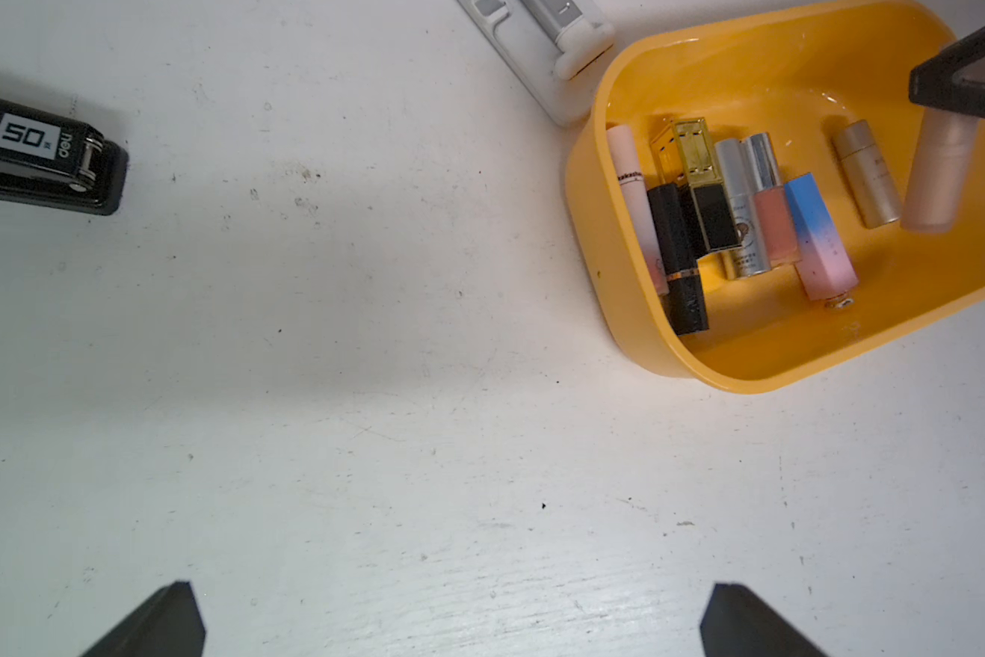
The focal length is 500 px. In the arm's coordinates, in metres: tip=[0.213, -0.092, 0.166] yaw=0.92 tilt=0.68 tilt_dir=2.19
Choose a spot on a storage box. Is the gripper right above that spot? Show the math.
Storage box: pixel (789, 73)
Going straight down, the gripper lands at: (395, 495)
Gap right in the image ≈ 0.238 m
Gap up in the image ≈ 0.232 m
Image right, in the arm's axes = (cos(yaw), sin(yaw)) = (cos(0.92), sin(0.92)) = (0.606, 0.796)
Image up, in the arm's axes = (-sin(yaw), cos(yaw)) = (-0.796, 0.606)
Move = gap right * image right + gap up * image up = 0.238 * (0.606, 0.796) + 0.232 * (-0.796, 0.606) = (-0.040, 0.330) m
Target = tip + move = (0.213, -0.092) + (-0.040, 0.330) = (0.173, 0.238) m
Length of the move = sqrt((-0.040)^2 + 0.330^2) = 0.332 m
Lined up (within 0.02 m)? 0.332 >= 0.02, so no
